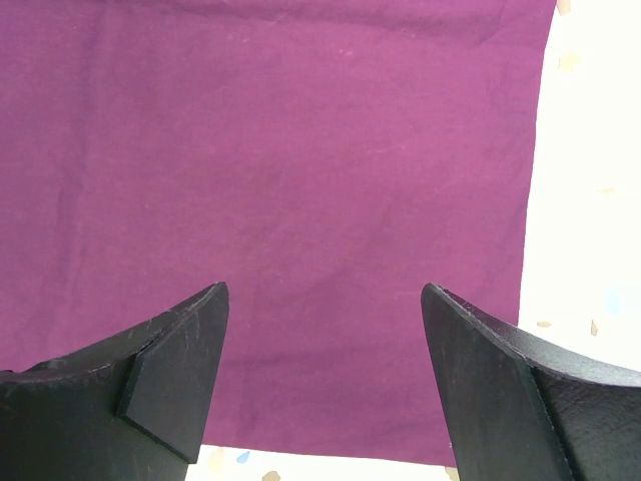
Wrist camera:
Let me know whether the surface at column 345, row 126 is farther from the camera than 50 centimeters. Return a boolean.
False
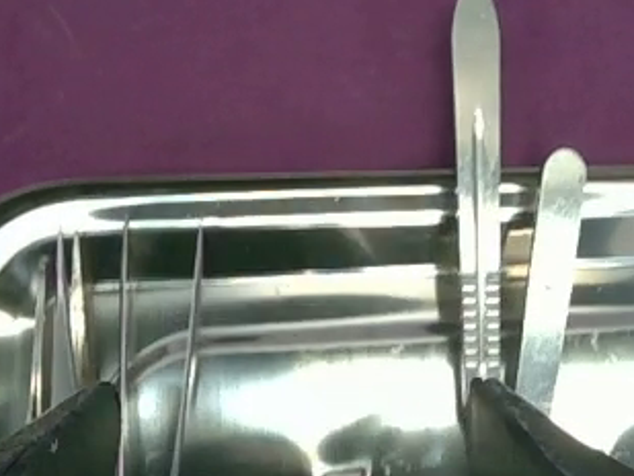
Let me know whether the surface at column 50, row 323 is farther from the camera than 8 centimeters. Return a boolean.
True
